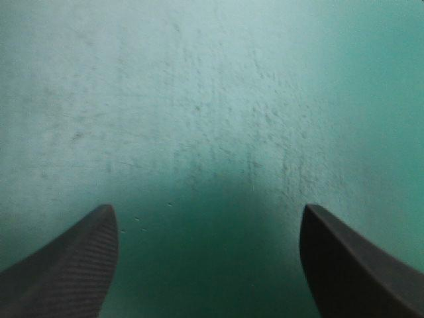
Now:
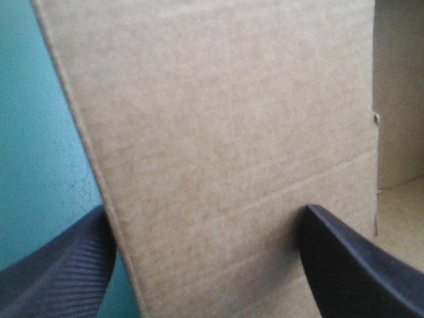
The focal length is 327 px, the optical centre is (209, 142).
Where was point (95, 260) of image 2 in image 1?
on the gripper
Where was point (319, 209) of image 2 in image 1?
on the gripper
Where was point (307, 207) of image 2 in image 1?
on the gripper
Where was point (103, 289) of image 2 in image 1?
on the gripper
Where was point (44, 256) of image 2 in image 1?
on the gripper
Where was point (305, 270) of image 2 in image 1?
on the gripper
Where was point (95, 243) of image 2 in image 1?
on the gripper
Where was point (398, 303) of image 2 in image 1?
on the gripper
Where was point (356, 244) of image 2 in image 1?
on the gripper
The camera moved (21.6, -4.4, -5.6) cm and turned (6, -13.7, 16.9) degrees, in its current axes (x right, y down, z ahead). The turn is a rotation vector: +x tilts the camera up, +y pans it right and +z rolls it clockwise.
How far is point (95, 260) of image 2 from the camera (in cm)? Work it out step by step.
In image 1: it moves with the camera, so can't triangulate
Estimated depth: about 9.9 cm
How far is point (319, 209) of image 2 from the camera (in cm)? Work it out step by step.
In image 1: it moves with the camera, so can't triangulate
Estimated depth: about 11.2 cm
